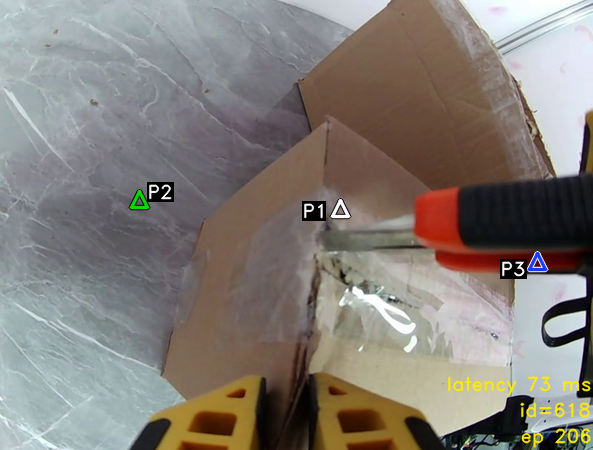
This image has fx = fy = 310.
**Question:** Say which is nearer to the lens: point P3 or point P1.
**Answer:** point P3

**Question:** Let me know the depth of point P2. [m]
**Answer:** approximately 0.225 m

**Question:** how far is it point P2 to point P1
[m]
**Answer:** approximately 0.178 m

